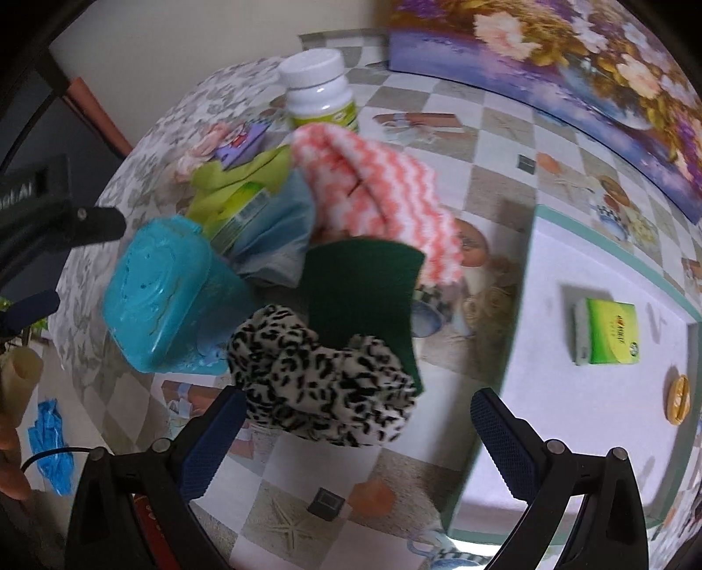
Question: Quick one: depth of the spot at pixel 341,293?
Answer: 15.5 cm

Question: From where this photo was taken, how far away is the leopard-print scrunchie at 325,379?
Answer: 10.3 cm

Question: Is it more than 4 cm from the camera to the spot at pixel 356,377? Reply YES or NO.
Answer: YES

Question: Estimate the camera's range to the dark green sponge at 360,294.
Answer: 15.3 cm

Question: Which one is closer to the lens, the spot at pixel 367,412 or the spot at pixel 493,105, in this image?
Answer: the spot at pixel 367,412

Question: So how far is the dark green sponge at 360,294 from the spot at pixel 467,141?
Answer: 20.4 cm

Question: Using depth, how far is the spot at pixel 506,230 from the spot at pixel 341,293?
Answer: 14.4 cm

